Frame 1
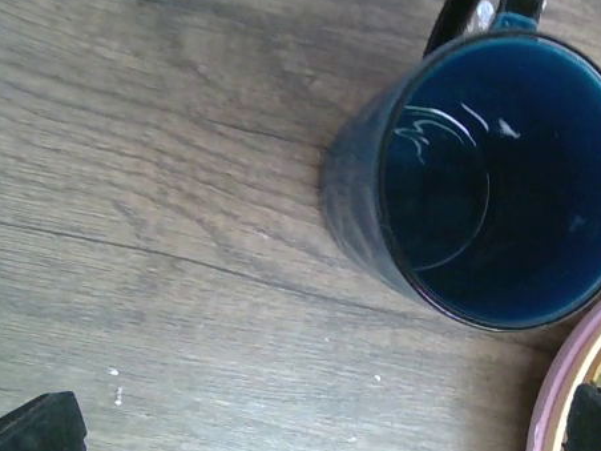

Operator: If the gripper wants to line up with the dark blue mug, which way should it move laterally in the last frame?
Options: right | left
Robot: right
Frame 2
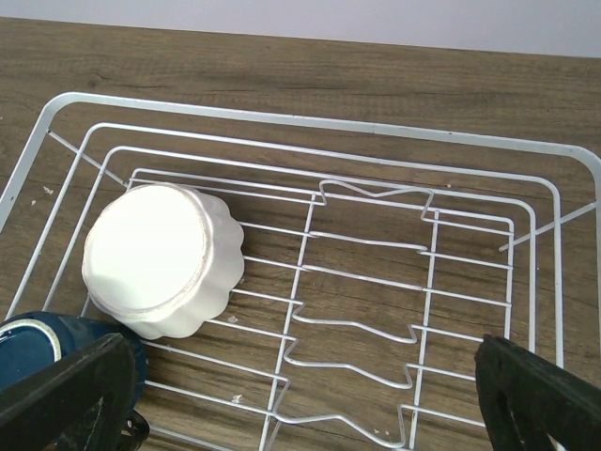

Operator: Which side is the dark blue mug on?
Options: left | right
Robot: left
